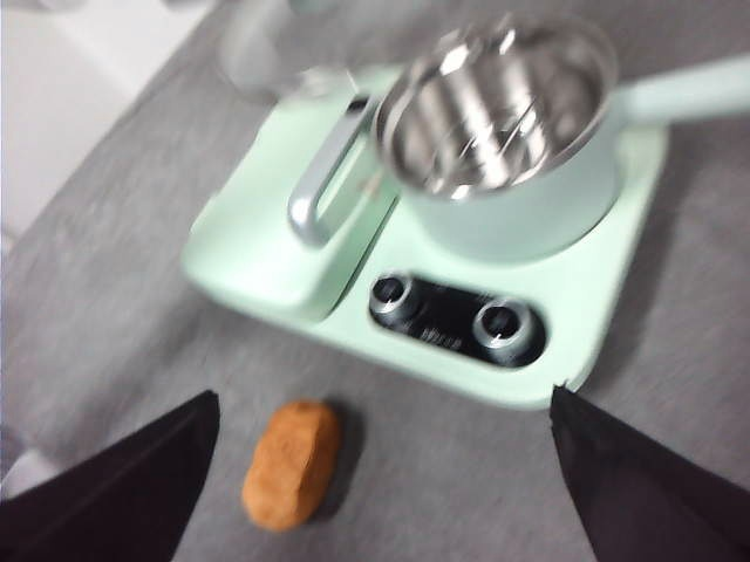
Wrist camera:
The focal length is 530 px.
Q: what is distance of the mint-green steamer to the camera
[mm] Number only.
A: 433
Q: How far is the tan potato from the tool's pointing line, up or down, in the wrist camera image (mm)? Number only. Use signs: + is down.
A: 188
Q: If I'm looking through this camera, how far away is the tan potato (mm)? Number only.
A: 370
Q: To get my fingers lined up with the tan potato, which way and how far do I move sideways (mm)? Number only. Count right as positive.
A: -66
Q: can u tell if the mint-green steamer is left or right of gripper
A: left
